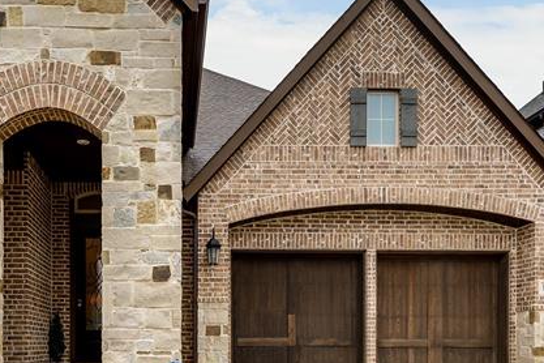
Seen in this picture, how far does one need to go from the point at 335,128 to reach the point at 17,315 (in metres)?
6.13

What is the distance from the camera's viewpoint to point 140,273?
348 inches

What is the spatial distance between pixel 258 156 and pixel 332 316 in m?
3.11

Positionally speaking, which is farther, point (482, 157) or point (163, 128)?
point (482, 157)

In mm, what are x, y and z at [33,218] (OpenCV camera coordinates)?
(-3561, 565, 11664)

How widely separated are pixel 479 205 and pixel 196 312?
504 cm

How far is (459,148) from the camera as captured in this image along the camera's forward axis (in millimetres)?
14293

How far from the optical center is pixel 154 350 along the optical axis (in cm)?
886

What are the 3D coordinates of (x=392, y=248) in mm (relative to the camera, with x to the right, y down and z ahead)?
(1974, 1129, 14286)

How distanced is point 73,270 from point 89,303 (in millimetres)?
624

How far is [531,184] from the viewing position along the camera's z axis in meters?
14.4

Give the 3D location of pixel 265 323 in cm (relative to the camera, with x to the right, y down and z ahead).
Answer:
(-15, 243, 1412)

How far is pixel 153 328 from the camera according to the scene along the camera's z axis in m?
8.85

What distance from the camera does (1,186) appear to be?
9321mm

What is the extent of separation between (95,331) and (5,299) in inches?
101

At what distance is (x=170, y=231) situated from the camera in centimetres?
895

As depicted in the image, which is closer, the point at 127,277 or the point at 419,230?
the point at 127,277

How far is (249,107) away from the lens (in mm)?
18010

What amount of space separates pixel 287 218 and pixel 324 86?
7.63 feet

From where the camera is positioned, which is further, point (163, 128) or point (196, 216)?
point (196, 216)

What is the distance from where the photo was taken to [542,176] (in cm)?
1448
